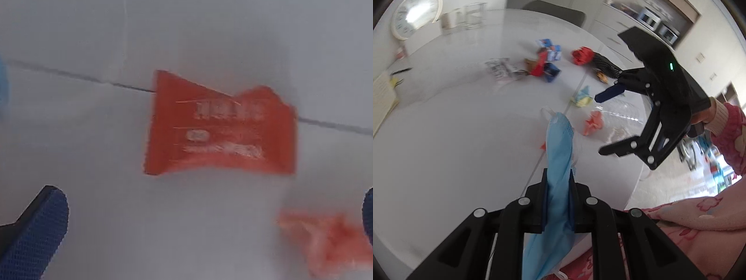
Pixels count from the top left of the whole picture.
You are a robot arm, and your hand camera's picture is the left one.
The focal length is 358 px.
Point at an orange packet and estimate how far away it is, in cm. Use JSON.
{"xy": [221, 133], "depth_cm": 18.5}
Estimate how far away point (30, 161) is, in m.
0.212
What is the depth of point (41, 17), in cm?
24.1
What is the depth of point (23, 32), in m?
0.240
